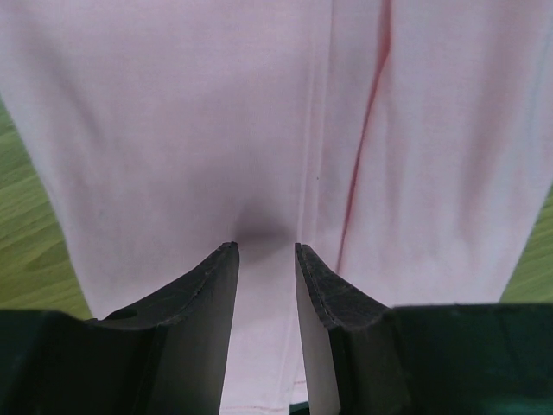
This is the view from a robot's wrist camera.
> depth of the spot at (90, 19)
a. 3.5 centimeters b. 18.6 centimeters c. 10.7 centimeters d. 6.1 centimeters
c. 10.7 centimeters
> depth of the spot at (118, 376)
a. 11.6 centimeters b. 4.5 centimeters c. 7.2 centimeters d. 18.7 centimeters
b. 4.5 centimeters
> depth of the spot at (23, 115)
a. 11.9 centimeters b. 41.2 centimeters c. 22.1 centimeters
a. 11.9 centimeters
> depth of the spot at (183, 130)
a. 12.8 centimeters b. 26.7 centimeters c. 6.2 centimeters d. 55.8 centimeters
a. 12.8 centimeters
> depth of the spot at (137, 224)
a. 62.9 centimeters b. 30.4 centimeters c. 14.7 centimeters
c. 14.7 centimeters
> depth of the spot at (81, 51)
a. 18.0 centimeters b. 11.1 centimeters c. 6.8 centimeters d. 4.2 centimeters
b. 11.1 centimeters
